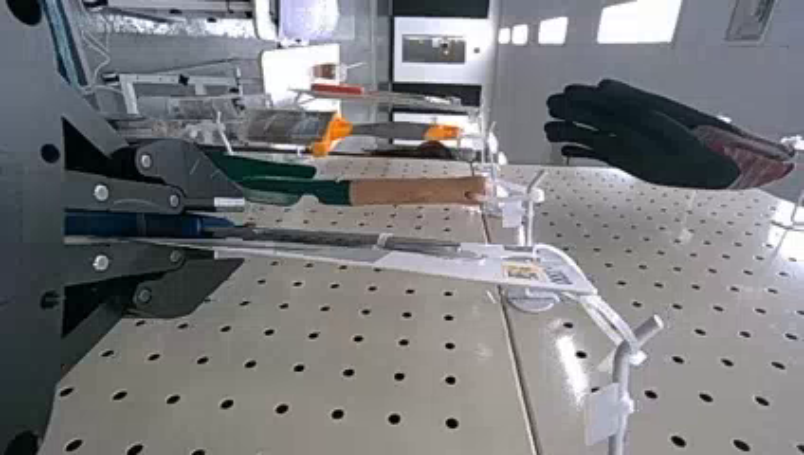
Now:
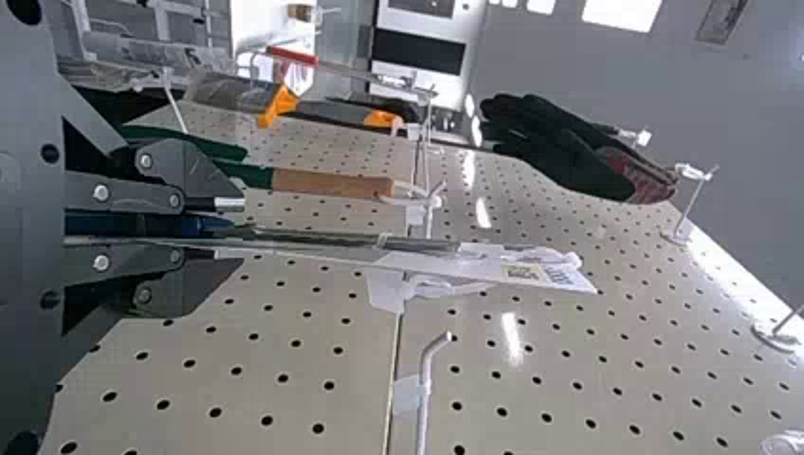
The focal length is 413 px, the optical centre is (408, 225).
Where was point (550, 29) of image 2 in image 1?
[566, 57]
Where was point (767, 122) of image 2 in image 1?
out of view
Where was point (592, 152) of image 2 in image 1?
[689, 133]
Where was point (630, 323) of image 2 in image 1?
[790, 320]
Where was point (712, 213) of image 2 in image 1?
hidden
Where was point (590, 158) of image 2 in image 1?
[687, 139]
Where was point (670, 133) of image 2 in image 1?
hidden
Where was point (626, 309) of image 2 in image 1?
[777, 305]
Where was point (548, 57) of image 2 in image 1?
[569, 83]
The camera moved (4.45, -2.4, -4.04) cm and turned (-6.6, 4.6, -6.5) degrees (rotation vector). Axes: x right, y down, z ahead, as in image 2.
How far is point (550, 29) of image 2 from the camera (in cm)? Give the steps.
In image 1: (566, 57)
Lens distortion: small
Without the rotation = (566, 57) rotated by (6.6, -4.6, 6.5) degrees = (557, 23)
Disparity in x = 557 - 550 = 7 px, too small to triangulate
Depth by eye ≈ 295.7 cm
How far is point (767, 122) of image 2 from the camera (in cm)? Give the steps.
In image 1: out of view, so can't triangulate
Depth by eye ≈ 163.9 cm
